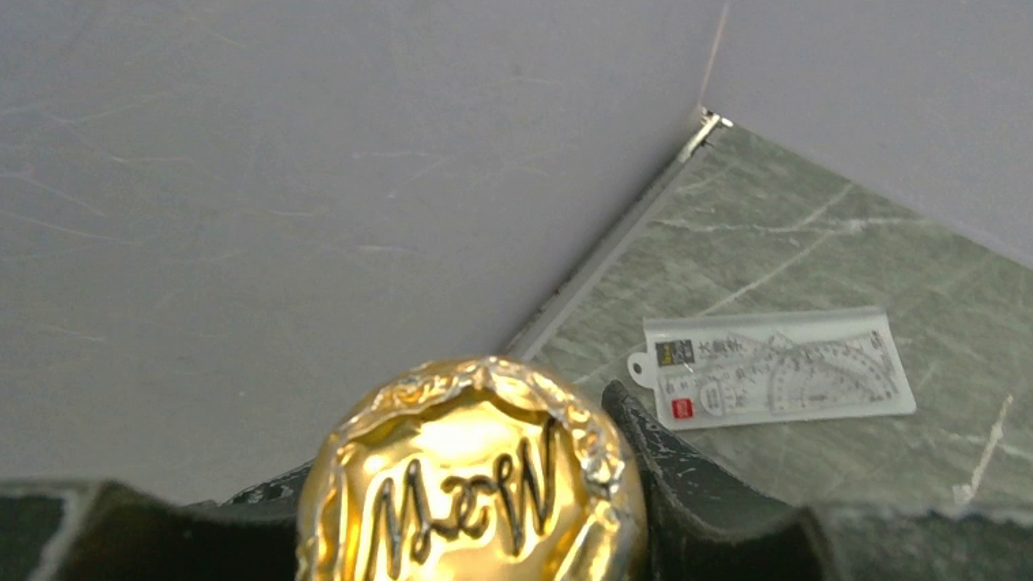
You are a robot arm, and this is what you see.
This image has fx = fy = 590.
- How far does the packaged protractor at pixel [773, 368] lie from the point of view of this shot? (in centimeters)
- About 40.4 centimeters
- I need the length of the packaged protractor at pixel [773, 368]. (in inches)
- About 7.4 inches
